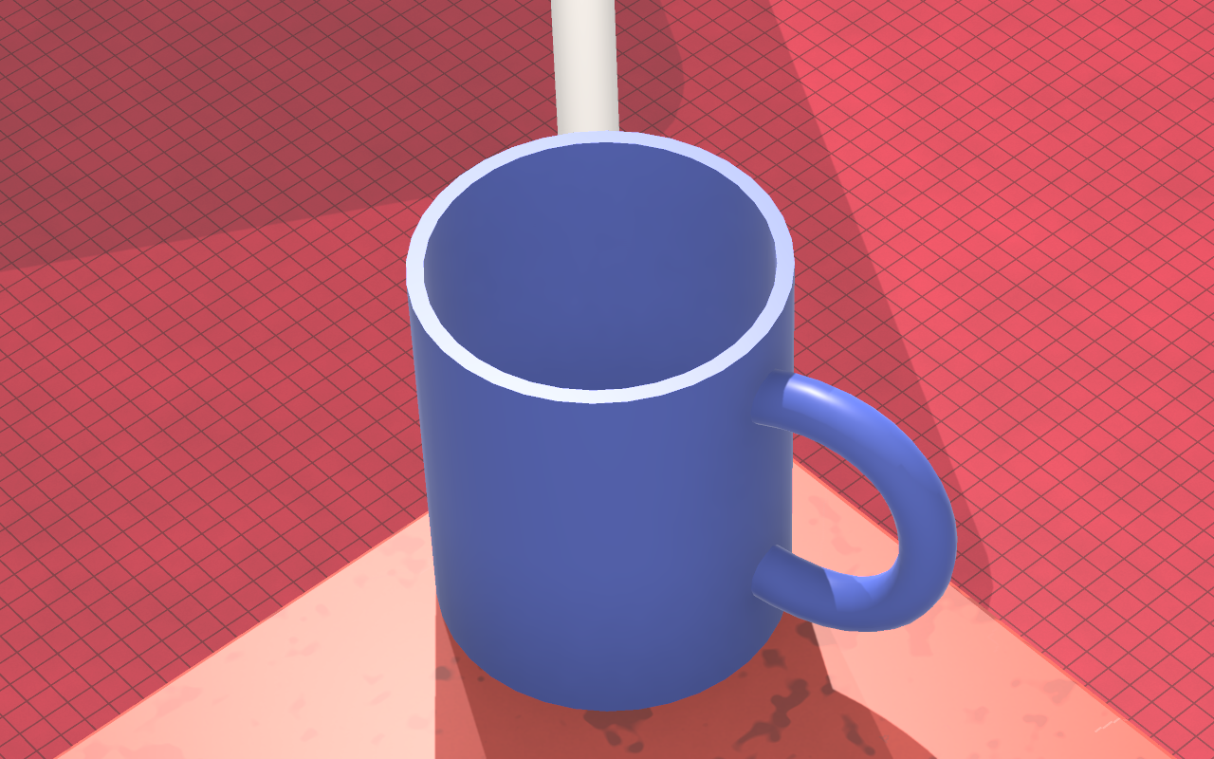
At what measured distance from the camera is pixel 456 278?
651 millimetres

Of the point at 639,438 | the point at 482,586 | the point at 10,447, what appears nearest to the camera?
the point at 639,438

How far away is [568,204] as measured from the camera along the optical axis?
2.156 feet

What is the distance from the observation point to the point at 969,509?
5.659 feet

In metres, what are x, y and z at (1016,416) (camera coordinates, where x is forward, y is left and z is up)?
(1.765, -0.196, -0.018)

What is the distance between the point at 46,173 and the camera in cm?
190.5

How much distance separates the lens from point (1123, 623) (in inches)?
65.92

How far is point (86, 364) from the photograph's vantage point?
1.808 m

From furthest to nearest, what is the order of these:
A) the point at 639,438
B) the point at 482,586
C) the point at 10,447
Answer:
the point at 10,447 → the point at 482,586 → the point at 639,438

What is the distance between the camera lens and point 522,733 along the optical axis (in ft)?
2.162

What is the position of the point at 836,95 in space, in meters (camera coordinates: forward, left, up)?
(1.928, -0.120, 0.149)

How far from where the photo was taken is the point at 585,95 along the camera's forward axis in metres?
1.642

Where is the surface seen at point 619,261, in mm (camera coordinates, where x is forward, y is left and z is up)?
(668, -2, 21)

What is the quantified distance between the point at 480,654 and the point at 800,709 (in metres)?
0.059

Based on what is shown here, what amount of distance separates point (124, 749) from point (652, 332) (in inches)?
4.83

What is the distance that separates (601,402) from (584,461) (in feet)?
0.048

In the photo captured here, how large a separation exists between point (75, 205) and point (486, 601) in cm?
126.6

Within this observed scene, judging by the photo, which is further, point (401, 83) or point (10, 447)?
point (401, 83)

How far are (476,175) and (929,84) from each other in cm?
130.9

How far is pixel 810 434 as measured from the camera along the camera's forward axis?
0.617 metres

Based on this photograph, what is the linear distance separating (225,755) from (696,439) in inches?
4.30

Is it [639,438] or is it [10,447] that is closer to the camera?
[639,438]

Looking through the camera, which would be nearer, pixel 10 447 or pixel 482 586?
pixel 482 586
